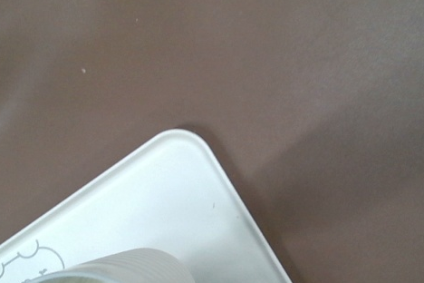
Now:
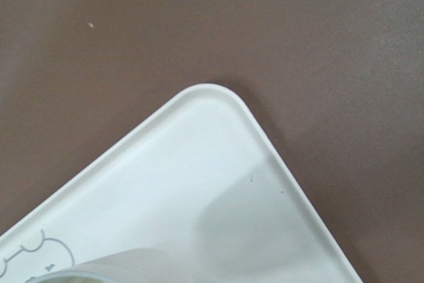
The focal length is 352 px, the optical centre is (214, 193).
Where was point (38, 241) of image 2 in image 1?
[33, 249]
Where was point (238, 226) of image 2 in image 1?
[202, 243]
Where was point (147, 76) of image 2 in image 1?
[130, 117]
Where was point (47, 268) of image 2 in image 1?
[40, 272]
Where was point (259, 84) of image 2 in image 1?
[221, 130]
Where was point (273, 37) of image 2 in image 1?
[232, 94]
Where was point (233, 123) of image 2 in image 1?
[199, 161]
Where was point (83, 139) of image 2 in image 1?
[75, 166]
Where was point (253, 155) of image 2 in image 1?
[215, 187]
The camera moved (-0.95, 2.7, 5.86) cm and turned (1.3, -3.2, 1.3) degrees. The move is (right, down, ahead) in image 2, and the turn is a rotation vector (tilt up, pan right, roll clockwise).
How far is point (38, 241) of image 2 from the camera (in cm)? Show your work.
Same point in image 1: (33, 249)
Lens distortion: small
Without the rotation = (33, 249) rotated by (-1.3, 3.2, -1.3) degrees = (58, 259)
Parallax in x = 58 − 38 = 20 px
Pixels from centre = 58 − 214 = -156 px
Depth = (focal length × move right − pixels from centre × move ahead) / parallax = (352 × (-0.95) − (-156) × 5.86) / 20 = (-334.4 − (-914.16)) / 20 = 579.76 / 20 = 29.0 cm
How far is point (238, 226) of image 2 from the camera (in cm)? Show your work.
Same point in image 1: (202, 243)
Lens distortion: small
Without the rotation = (202, 243) rotated by (-1.3, 3.2, -1.3) degrees = (223, 251)
Parallax in y = 251 − 226 = 25 px
Pixels from centre = 251 − 193 = 58 px
Depth = (focal length × move down − pixels from centre × move ahead) / parallax = (352 × 2.7 − 58 × 5.86) / 25 = (950.4 − 339.88) / 25 = 610.52 / 25 = 24.4 cm
